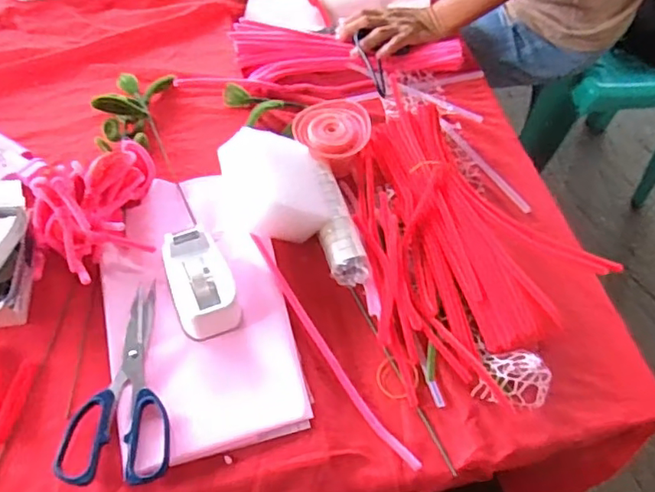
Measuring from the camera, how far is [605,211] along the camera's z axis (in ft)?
4.247

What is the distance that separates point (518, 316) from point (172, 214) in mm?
354

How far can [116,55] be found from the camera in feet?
2.357

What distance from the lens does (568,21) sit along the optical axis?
797 millimetres

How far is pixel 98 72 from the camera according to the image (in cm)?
70.0

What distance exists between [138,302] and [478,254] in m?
0.327

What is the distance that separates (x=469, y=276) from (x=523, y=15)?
0.466 metres

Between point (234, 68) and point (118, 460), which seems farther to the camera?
point (234, 68)

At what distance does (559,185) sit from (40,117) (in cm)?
111.4

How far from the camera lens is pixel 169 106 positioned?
676 millimetres

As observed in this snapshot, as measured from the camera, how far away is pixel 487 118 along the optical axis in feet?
2.337

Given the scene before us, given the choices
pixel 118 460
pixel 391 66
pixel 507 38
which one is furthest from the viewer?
pixel 507 38

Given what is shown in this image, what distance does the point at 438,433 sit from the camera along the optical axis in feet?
1.624

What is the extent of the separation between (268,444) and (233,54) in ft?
1.604

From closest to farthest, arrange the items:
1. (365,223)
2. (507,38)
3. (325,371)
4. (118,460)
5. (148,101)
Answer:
(118,460) < (325,371) < (365,223) < (148,101) < (507,38)

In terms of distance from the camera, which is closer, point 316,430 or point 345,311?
point 316,430

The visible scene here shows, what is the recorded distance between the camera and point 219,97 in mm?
691

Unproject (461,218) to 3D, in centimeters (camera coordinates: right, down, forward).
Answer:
(13.6, -2.9, 58.4)

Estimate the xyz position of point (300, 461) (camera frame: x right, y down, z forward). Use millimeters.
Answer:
(-22, 177, 470)

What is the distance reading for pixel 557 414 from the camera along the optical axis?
51.2cm

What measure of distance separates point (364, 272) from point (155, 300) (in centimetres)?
20.1

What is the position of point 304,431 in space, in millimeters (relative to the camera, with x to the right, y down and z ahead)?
(-20, 156, 479)
